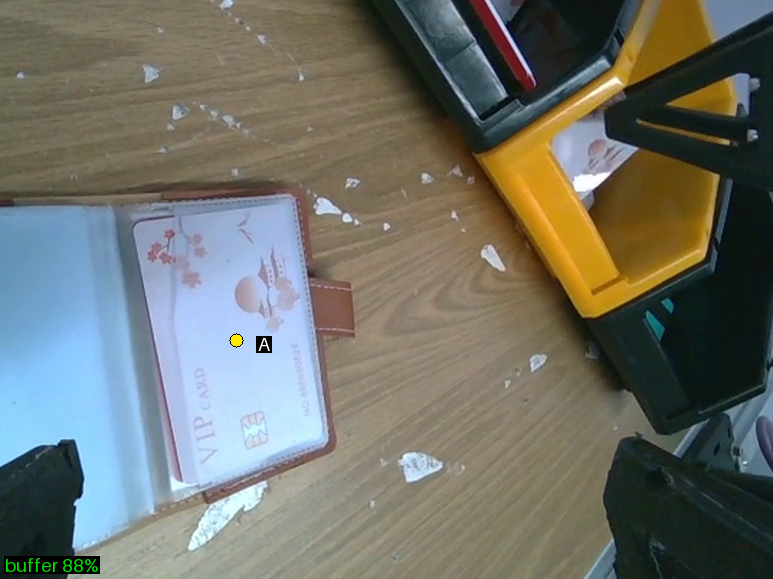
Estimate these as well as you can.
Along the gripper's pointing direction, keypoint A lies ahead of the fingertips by 3.6 inches.
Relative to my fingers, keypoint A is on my left.
